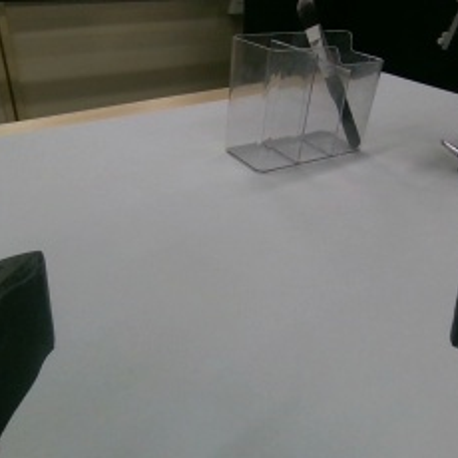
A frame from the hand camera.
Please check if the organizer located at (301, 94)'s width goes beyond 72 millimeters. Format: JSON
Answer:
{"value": true}
